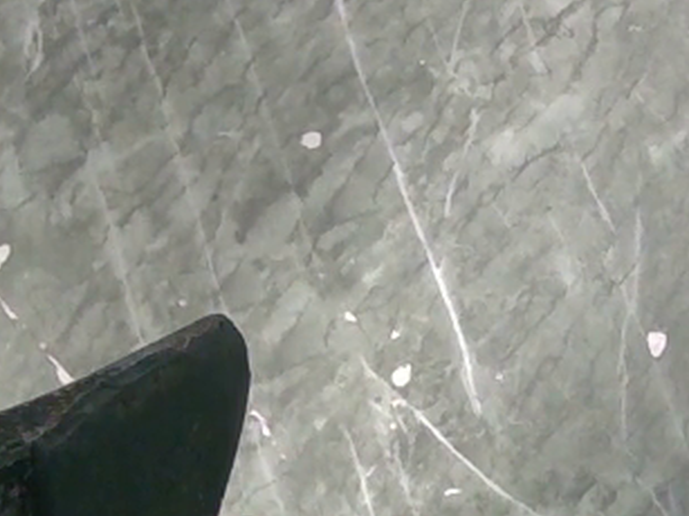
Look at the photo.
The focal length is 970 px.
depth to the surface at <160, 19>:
0.38 metres
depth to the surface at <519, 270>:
0.38 metres
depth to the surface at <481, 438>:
0.37 metres
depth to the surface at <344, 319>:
0.37 metres
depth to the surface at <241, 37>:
0.38 metres
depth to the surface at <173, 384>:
0.13 metres
